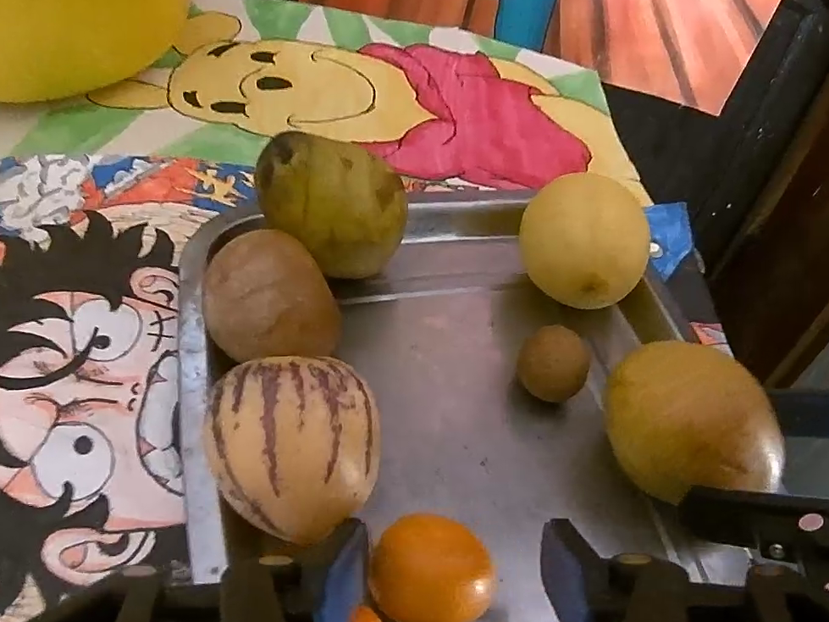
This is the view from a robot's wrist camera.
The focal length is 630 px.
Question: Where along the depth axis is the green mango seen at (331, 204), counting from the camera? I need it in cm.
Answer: Its depth is about 20.7 cm.

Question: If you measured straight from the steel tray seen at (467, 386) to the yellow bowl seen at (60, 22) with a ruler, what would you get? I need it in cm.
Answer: I get 27.7 cm.

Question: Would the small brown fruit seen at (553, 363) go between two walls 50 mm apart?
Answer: Yes

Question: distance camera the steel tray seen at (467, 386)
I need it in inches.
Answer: Estimated at 9.2 in.

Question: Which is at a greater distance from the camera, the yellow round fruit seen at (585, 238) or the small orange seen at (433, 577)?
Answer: The yellow round fruit is more distant.

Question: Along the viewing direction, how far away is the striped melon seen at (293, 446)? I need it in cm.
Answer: 15.2 cm, roughly.

